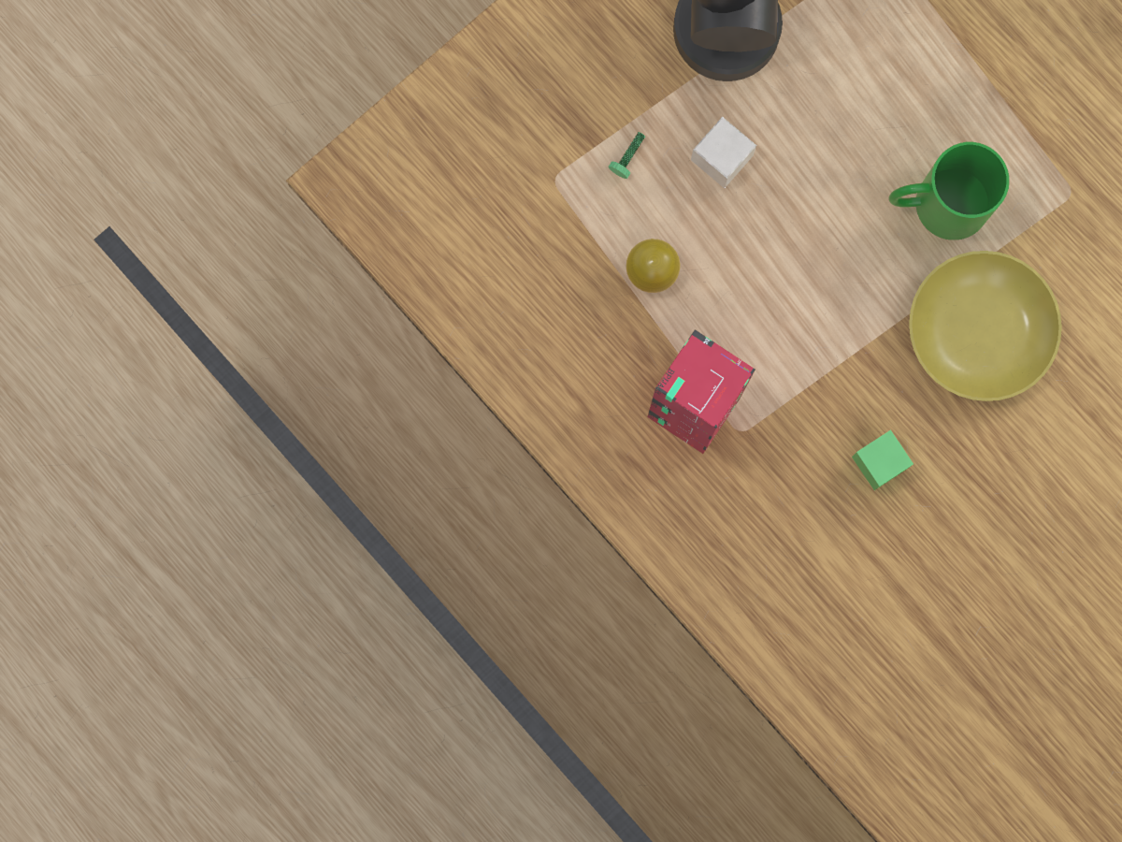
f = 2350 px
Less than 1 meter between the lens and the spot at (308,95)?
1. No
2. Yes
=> 1. No
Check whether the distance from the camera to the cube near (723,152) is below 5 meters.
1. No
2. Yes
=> 2. Yes
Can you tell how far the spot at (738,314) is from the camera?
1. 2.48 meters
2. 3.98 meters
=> 1. 2.48 meters
